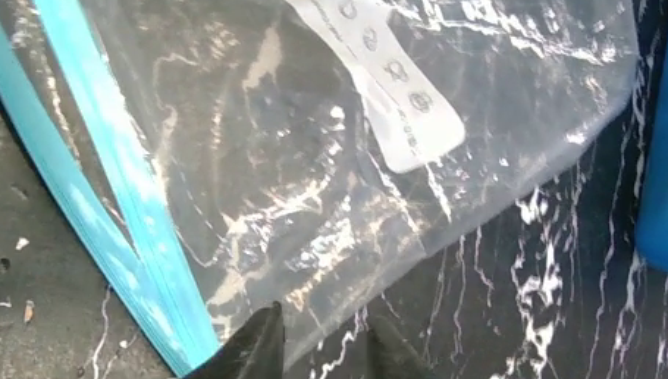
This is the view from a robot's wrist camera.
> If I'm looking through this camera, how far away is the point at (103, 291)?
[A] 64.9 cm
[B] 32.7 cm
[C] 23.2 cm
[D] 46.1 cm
C
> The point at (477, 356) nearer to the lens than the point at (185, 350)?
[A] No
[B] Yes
A
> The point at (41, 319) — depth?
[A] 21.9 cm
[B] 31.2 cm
A
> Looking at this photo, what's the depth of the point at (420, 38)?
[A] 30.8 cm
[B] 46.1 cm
A
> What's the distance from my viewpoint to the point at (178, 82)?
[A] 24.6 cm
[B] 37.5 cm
A
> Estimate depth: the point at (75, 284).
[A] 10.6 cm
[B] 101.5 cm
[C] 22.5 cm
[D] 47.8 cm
C
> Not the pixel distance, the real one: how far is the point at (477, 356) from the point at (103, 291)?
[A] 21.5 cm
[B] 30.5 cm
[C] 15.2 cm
A
